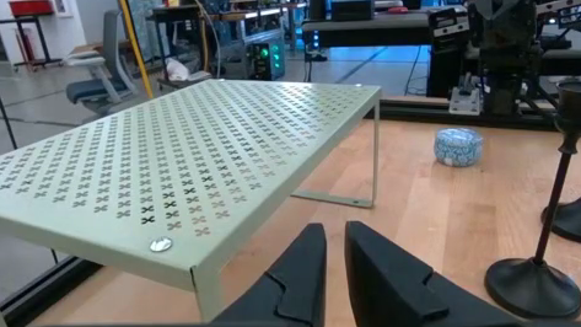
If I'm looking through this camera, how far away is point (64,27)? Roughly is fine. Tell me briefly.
The distance from the camera to point (64,27) is 5108 millimetres.

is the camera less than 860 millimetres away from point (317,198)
yes

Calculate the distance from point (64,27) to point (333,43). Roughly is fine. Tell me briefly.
The estimated distance from point (333,43) to point (64,27) is 5215 millimetres.

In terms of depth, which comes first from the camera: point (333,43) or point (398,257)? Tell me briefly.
In the comparison between point (333,43) and point (398,257), the closer to the camera is point (398,257).

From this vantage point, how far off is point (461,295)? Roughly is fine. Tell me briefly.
Relative to the camera, point (461,295) sits at a depth of 65 millimetres.

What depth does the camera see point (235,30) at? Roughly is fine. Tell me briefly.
The estimated depth of point (235,30) from the camera is 4775 millimetres.

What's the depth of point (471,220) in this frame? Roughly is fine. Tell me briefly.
Point (471,220) sits 420 millimetres from the camera.

